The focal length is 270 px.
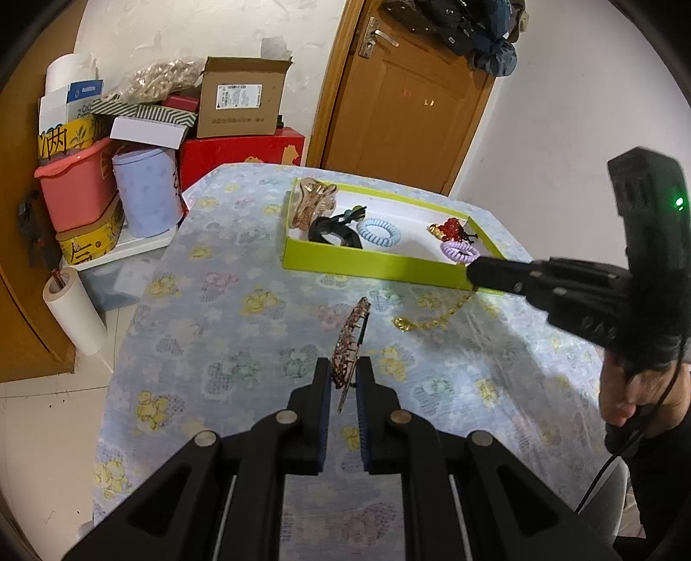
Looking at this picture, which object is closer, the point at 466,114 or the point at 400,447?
the point at 400,447

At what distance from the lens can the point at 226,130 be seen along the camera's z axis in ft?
1.990

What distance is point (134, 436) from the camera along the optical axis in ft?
0.345

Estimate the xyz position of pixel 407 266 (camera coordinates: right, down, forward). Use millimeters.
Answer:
(64, -28, 251)

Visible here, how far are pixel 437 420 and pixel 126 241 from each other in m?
0.840

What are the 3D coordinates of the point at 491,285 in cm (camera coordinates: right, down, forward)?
(9.7, -0.7, 15.3)

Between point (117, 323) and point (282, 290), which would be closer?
point (282, 290)

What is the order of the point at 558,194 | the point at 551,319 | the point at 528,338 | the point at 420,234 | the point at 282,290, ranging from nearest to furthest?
the point at 551,319
the point at 282,290
the point at 528,338
the point at 420,234
the point at 558,194

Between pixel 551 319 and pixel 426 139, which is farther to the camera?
pixel 426 139

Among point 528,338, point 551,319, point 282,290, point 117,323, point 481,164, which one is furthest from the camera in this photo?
point 481,164

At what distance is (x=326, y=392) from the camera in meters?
0.095

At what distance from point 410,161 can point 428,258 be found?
1062mm

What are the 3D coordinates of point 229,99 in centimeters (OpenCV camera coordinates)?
(-31.5, -54.9, 53.9)

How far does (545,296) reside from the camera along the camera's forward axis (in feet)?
0.346

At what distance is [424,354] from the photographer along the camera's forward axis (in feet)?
0.674

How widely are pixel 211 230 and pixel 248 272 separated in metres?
0.083

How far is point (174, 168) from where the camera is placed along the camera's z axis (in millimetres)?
565

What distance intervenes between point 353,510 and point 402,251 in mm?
266

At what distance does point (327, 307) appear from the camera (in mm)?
218

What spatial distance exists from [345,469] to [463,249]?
0.319 m

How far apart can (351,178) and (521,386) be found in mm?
424

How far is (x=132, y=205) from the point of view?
20.61 inches

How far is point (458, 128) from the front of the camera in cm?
109.7
